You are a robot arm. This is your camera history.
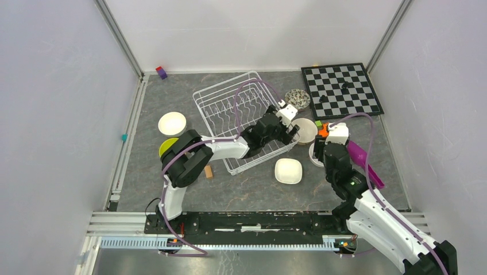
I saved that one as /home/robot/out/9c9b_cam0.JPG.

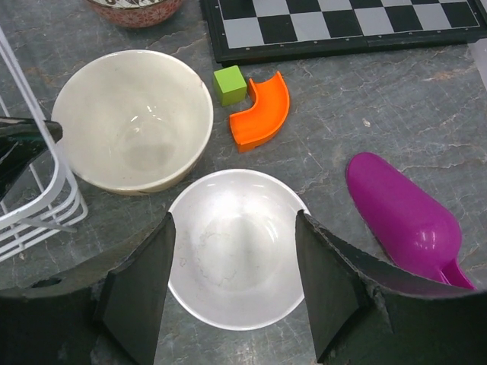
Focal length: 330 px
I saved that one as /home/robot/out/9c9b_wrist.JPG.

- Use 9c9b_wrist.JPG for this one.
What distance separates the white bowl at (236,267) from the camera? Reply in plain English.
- The white bowl at (236,267) sits about 26.5 cm away.
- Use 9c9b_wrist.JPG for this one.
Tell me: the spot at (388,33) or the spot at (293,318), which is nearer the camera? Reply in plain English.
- Looks like the spot at (293,318).
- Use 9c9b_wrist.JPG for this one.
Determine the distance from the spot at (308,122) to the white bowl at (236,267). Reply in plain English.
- Roughly 15.7 cm.
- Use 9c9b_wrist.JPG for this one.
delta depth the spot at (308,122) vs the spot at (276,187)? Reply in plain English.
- The spot at (308,122) sits 7.8 cm further back.
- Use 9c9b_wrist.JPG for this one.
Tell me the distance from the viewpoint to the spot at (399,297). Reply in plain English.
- Roughly 5.5 cm.
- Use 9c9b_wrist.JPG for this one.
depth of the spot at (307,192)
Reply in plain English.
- The camera is 30.1 cm from the spot at (307,192).
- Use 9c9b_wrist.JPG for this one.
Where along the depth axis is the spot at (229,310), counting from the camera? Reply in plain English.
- About 23.5 cm.
